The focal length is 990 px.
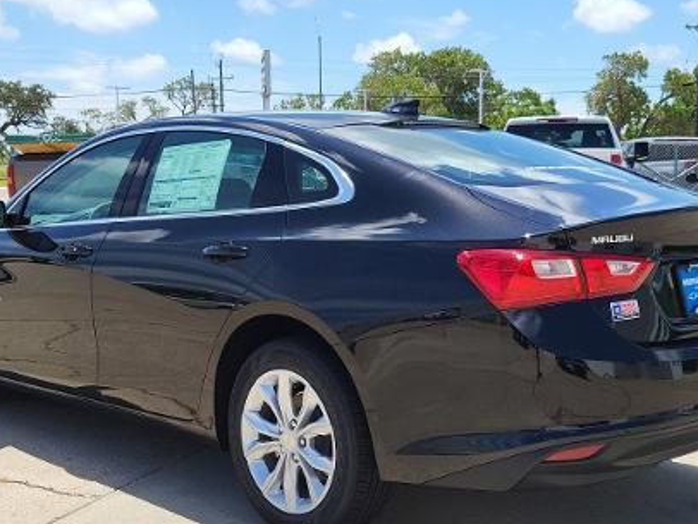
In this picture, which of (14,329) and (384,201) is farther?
(14,329)

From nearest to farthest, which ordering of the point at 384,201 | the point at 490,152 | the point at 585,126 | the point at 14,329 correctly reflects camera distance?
the point at 384,201 < the point at 490,152 < the point at 14,329 < the point at 585,126

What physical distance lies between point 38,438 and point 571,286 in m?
3.18

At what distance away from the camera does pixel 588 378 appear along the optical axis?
9.93ft

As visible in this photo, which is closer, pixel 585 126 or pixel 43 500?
pixel 43 500

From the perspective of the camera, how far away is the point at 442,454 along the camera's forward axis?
10.5 ft

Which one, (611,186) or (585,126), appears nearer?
(611,186)

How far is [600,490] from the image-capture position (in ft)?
13.8

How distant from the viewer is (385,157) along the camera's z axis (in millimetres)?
3656

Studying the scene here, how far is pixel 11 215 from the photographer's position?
5280 mm

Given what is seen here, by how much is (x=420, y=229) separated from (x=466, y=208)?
6.6 inches

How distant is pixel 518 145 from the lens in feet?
14.6

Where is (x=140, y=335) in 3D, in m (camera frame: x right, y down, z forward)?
(-0.90, 0.32, 4.26)

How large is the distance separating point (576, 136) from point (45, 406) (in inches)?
405

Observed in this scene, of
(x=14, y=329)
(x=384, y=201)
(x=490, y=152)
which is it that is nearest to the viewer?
(x=384, y=201)

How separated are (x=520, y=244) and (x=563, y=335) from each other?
12.3 inches

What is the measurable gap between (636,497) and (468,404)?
1.42 metres

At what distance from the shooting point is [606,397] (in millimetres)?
3043

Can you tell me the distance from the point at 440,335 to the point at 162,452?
2211 mm

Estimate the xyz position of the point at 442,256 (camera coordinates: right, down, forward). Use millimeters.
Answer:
(304, -16, 3195)

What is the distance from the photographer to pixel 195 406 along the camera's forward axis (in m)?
4.05

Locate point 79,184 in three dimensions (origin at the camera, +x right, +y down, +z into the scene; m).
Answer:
(-1.33, -0.38, 4.94)

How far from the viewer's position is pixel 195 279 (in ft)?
13.0
